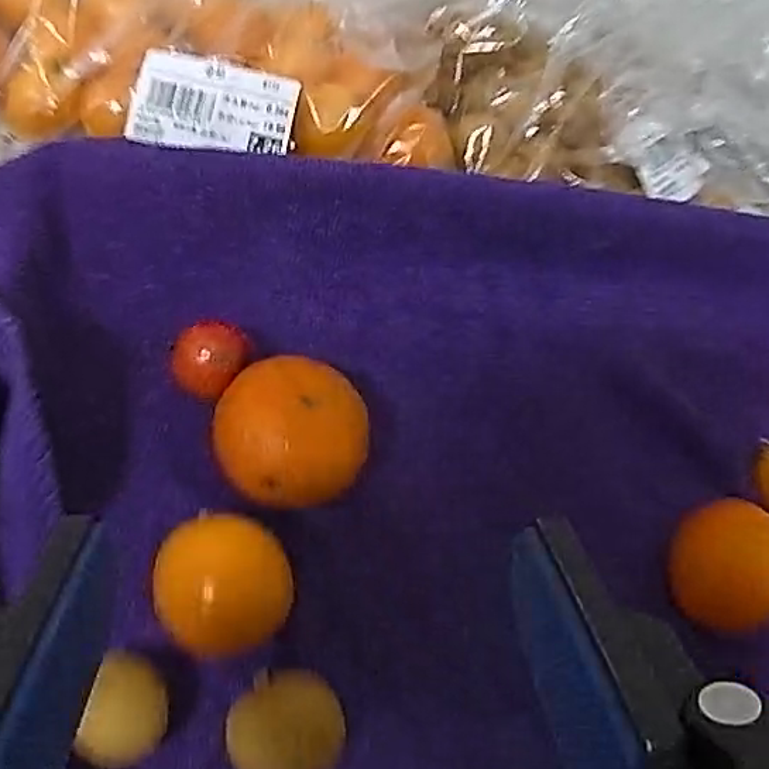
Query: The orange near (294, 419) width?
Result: 41 millimeters, roughly.
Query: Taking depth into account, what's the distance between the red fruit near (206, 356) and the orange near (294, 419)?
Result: Around 37 millimeters, point to point.
